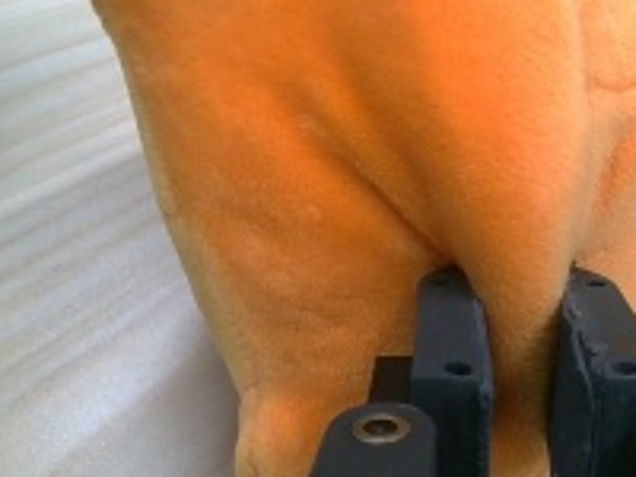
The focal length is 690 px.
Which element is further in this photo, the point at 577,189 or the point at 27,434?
the point at 27,434

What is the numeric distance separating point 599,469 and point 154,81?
0.235 feet

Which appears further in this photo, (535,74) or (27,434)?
(27,434)

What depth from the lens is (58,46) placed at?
236 mm

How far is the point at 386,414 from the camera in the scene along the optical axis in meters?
0.069

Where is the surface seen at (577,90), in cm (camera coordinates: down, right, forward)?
(-2.2, 3.8, 9.7)

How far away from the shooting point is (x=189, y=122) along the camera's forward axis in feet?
0.307

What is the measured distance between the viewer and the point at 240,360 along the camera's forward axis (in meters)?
0.109

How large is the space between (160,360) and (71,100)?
9.5 centimetres

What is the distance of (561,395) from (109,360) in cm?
10.8

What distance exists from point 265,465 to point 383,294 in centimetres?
3.2

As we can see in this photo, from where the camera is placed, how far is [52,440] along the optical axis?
5.76 inches

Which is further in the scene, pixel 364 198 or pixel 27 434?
pixel 27 434

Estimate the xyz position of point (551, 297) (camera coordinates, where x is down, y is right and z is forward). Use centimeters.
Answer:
(0.8, 3.1, 8.7)

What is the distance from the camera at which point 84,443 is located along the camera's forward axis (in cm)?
14.6

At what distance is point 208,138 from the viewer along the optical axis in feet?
0.307

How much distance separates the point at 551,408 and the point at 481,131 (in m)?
0.040

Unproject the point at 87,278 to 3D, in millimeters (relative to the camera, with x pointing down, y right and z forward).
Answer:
(10, -53, 175)

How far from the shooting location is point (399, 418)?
0.069 metres

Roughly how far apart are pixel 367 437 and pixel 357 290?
33 mm

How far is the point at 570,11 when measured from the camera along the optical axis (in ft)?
0.308
